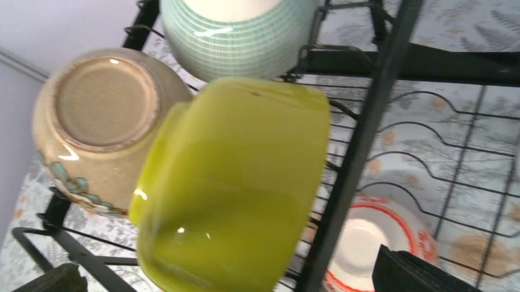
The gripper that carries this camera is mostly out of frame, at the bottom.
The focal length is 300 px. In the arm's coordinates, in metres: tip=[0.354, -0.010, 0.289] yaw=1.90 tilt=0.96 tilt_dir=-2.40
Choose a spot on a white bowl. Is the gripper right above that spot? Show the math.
White bowl: pixel (382, 223)
Where the gripper would land: (229, 278)
Gap right in the image ≈ 0.033 m
Gap up in the image ≈ 0.054 m
Image right, in the arm's axes = (cos(yaw), sin(yaw)) = (cos(1.90), sin(1.90)) = (-0.323, 0.946)
Image up, in the arm's axes = (-sin(yaw), cos(yaw)) = (-0.946, -0.323)
Move = gap right · image right + gap up · image up = 0.033 · (-0.323, 0.946) + 0.054 · (-0.946, -0.323) = (-0.062, 0.014) m
Target = tip + move = (0.354, -0.010) + (-0.062, 0.014) = (0.292, 0.004) m
Length of the move = √((-0.062)² + 0.014²) = 0.064 m
Lined up (within 0.02 m)? 0.064 ≥ 0.02, so no
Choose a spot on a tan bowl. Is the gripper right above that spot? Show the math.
Tan bowl: pixel (106, 98)
Where the gripper would land: (229, 278)
Gap right in the image ≈ -0.075 m
Gap up in the image ≈ 0.096 m
Image right, in the arm's axes = (cos(yaw), sin(yaw)) = (cos(1.90), sin(1.90)) = (-0.323, 0.946)
Image up, in the arm's axes = (-sin(yaw), cos(yaw)) = (-0.946, -0.323)
Move = gap right · image right + gap up · image up = -0.075 · (-0.323, 0.946) + 0.096 · (-0.946, -0.323) = (-0.067, -0.102) m
Target = tip + move = (0.354, -0.010) + (-0.067, -0.102) = (0.287, -0.112) m
Length of the move = √((-0.067)² + (-0.102)²) = 0.122 m
Lined up (within 0.02 m)? 0.122 ≥ 0.02, so no
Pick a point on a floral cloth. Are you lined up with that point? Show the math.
Floral cloth: pixel (444, 144)
Where the gripper would land: (229, 278)
Gap right in the image ≈ 0.102 m
Gap up in the image ≈ 0.143 m
Image right, in the arm's axes = (cos(yaw), sin(yaw)) = (cos(1.90), sin(1.90)) = (-0.323, 0.946)
Image up, in the arm's axes = (-sin(yaw), cos(yaw)) = (-0.946, -0.323)
Move = gap right · image right + gap up · image up = 0.102 · (-0.323, 0.946) + 0.143 · (-0.946, -0.323) = (-0.168, 0.050) m
Target = tip + move = (0.354, -0.010) + (-0.168, 0.050) = (0.186, 0.040) m
Length of the move = √((-0.168)² + 0.050²) = 0.175 m
Lined up (within 0.02 m)? 0.175 ≥ 0.02, so no
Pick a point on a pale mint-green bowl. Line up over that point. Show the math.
Pale mint-green bowl: pixel (235, 38)
Where the gripper would land: (229, 278)
Gap right in the image ≈ -0.010 m
Gap up in the image ≈ 0.131 m
Image right, in the arm's axes = (cos(yaw), sin(yaw)) = (cos(1.90), sin(1.90)) = (-0.323, 0.946)
Image up, in the arm's axes = (-sin(yaw), cos(yaw)) = (-0.946, -0.323)
Move = gap right · image right + gap up · image up = -0.010 · (-0.323, 0.946) + 0.131 · (-0.946, -0.323) = (-0.121, -0.052) m
Target = tip + move = (0.354, -0.010) + (-0.121, -0.052) = (0.233, -0.062) m
Length of the move = √((-0.121)² + (-0.052)²) = 0.132 m
Already lined up (within 0.02 m)? 0.132 ≥ 0.02, so no
